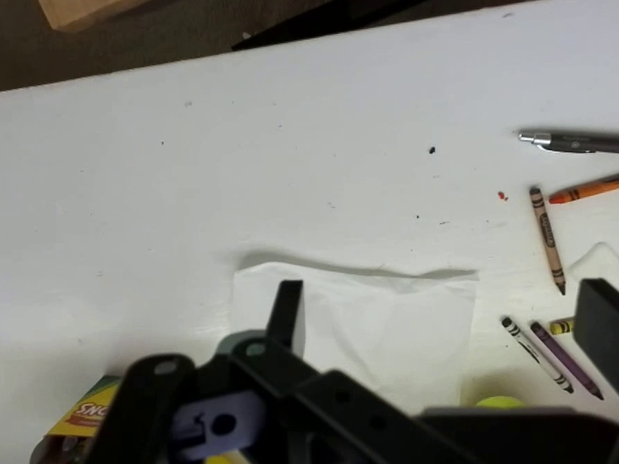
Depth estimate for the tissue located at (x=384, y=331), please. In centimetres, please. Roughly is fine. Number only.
43
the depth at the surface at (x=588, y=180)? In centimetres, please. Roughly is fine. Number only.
38
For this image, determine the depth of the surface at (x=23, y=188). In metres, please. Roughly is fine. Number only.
0.45
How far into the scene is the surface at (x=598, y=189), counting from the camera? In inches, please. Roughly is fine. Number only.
15
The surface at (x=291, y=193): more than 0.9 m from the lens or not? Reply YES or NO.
NO
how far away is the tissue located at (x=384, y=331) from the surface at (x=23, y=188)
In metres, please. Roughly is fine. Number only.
0.33
